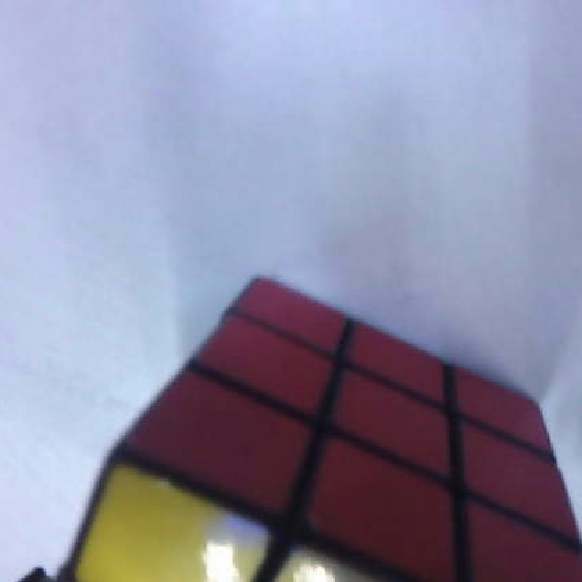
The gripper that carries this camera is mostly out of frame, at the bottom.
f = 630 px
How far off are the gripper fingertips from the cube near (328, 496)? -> The Euclidean distance from the gripper fingertips to the cube near (328, 496) is 0.027m.
